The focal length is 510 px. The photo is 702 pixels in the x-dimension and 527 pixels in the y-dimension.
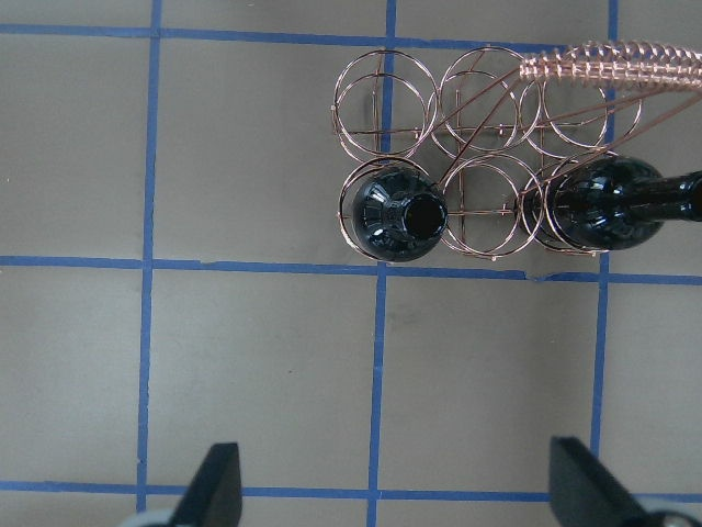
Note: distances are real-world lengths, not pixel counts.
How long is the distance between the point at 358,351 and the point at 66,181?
1.148 feet

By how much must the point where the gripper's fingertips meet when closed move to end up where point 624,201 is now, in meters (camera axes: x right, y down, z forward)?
(0.175, -0.101, 0.192)

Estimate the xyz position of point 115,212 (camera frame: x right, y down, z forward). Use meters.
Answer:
(-0.250, -0.049, 0.524)

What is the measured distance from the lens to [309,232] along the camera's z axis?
0.531m

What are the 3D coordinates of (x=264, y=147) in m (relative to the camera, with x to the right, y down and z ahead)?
(-0.096, -0.117, 0.527)

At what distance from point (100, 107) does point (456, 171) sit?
368 millimetres

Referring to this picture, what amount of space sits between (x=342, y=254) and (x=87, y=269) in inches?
10.46

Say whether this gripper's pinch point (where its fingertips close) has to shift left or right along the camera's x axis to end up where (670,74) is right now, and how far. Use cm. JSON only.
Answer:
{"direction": "right", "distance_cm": 12.2}

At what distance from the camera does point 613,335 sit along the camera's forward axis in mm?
543

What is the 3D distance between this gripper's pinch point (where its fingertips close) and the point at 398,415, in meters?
0.394

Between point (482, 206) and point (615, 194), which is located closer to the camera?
point (615, 194)

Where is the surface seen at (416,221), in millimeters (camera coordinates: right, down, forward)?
(32, -21, 280)

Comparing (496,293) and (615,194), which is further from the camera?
(496,293)

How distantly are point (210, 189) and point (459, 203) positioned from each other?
0.260 meters

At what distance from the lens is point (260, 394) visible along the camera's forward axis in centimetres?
53.4

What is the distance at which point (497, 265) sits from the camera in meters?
0.537

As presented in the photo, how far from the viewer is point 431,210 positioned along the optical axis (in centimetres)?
27.9

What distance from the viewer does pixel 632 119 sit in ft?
1.764

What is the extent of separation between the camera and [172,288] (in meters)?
0.528

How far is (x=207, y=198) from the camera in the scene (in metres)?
0.527

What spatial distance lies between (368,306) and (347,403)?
0.105 meters

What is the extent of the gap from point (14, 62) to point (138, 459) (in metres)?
0.431

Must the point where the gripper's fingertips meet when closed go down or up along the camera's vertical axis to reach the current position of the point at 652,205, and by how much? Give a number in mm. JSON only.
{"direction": "up", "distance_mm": 95}

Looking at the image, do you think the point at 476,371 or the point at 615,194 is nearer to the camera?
the point at 615,194

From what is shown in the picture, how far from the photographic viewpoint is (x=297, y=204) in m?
0.530
